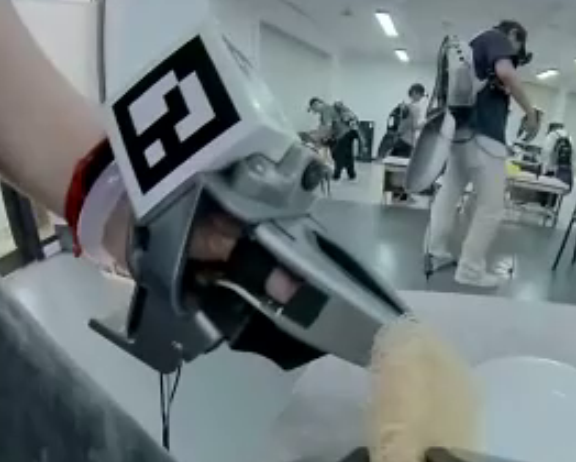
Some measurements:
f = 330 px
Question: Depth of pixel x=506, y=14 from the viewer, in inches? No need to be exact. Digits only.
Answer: 119

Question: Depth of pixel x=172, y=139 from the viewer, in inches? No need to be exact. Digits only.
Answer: 5

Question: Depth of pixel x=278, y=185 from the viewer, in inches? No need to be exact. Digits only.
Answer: 6

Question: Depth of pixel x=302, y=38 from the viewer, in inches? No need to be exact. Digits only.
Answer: 189

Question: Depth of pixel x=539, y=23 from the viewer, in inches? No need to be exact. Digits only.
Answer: 114

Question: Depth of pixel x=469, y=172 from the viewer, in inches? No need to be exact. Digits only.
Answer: 60

